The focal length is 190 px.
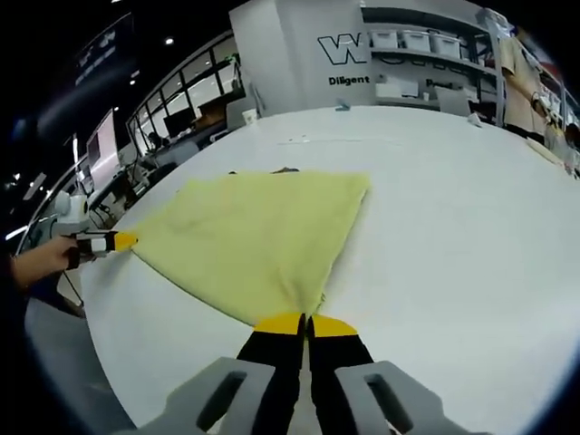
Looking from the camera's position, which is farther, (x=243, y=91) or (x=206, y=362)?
(x=243, y=91)

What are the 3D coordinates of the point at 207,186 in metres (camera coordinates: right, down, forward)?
(-0.179, -0.078, 0.330)

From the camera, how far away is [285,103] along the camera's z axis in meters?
2.137

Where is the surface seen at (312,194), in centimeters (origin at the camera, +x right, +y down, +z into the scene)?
(1.4, -3.9, 22.5)

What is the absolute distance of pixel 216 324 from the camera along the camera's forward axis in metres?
0.133

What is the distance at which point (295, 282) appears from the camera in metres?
0.142

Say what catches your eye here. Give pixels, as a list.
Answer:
- template (285,169)

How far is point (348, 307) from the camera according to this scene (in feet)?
0.416

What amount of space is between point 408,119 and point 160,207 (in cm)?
77.7

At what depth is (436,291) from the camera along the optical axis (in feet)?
0.376

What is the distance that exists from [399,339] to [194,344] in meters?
0.157

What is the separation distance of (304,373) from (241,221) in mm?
173

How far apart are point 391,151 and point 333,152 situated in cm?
11.0

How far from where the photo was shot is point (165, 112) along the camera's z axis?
3457mm

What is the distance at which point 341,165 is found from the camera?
295mm

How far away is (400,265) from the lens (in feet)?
0.463

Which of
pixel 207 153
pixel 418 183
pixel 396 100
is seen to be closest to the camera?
pixel 418 183
